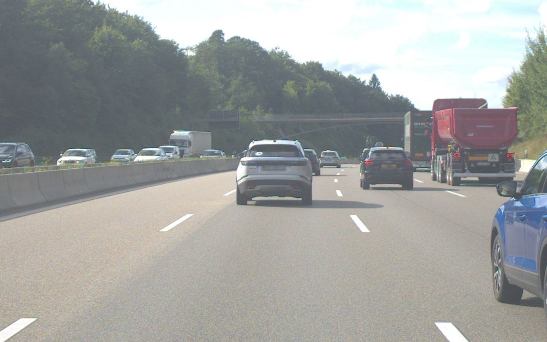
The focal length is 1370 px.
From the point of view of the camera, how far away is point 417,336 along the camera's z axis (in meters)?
10.9

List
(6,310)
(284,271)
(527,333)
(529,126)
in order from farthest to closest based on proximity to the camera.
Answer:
(529,126) → (284,271) → (6,310) → (527,333)

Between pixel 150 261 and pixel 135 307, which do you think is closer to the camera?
pixel 135 307

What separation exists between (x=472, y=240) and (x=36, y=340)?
11831mm

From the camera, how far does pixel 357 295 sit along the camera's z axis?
13.9 m

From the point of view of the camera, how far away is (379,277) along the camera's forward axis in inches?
615

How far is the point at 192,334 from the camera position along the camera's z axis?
11.0 metres

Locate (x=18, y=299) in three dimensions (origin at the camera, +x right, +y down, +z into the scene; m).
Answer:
(-2.49, 1.25, 13.41)

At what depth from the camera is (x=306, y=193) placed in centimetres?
3271

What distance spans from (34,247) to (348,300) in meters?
7.66

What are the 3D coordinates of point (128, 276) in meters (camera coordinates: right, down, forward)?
(-1.67, 1.20, 15.79)

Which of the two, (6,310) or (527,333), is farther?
(6,310)

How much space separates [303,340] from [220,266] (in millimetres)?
6267

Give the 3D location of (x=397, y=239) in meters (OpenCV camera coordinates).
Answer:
(1.98, 1.09, 21.78)

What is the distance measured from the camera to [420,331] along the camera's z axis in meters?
11.3

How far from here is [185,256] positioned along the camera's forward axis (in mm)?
18624

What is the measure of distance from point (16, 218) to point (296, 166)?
7.62 m

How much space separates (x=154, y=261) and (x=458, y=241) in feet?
19.1

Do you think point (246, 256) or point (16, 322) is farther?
point (246, 256)

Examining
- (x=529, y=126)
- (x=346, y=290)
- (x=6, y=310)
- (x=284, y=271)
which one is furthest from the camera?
(x=529, y=126)

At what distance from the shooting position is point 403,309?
500 inches

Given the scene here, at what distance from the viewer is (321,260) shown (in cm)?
1803

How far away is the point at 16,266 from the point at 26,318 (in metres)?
4.98
